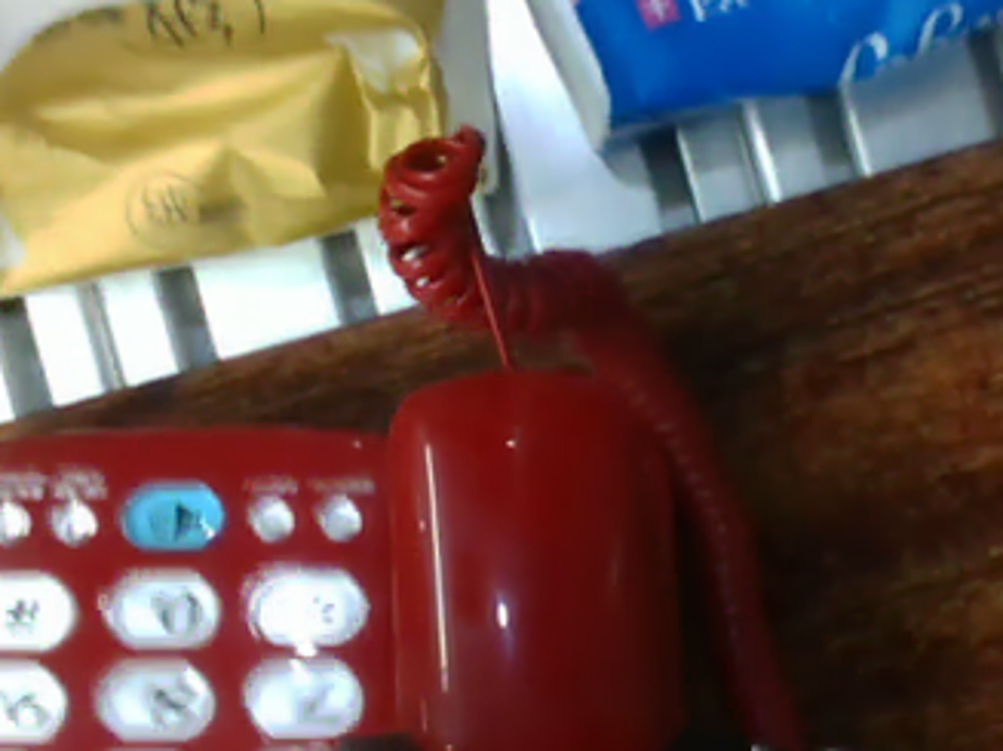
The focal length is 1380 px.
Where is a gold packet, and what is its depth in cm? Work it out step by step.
Position in the image: (182, 133)
Edge pixels: (120, 3), (191, 257)
Apparent size = √((191 − 120)² + (257 − 3)²) = 264 px
Real size ≈ 5.6 cm
Depth = focal length × real size ÷ apparent size = 1380 × 5.6 ÷ 264 = 29.3 cm
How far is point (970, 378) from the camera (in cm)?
32.1
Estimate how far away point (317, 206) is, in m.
0.30
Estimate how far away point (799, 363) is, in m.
0.32
